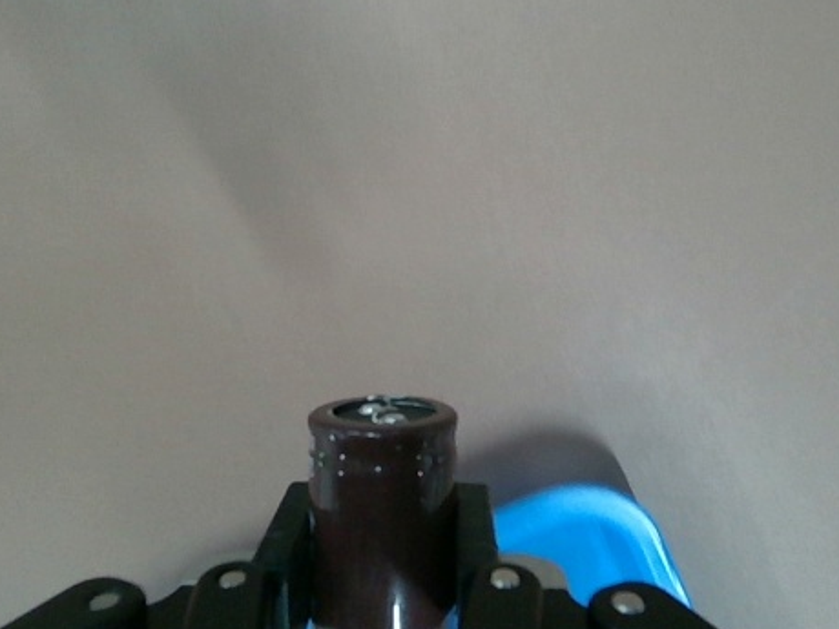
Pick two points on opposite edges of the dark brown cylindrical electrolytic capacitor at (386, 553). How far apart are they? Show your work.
Real size ~ 2.6 cm
Endpoints: (314, 553), (453, 553)
Size in pixels = 453 - 314 = 139 px
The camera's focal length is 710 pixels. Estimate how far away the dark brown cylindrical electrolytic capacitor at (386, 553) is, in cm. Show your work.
Distance from the camera = focal length * real size / size in pixels = 710 * 2.6 / 139 = 13.3 cm
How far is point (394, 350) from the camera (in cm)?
31.0
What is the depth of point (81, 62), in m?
0.287
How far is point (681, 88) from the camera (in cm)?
28.2
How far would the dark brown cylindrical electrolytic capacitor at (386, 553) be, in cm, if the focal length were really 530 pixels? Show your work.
Distance from the camera = focal length * real size / size in pixels = 530 * 2.6 / 139 = 9.9 cm
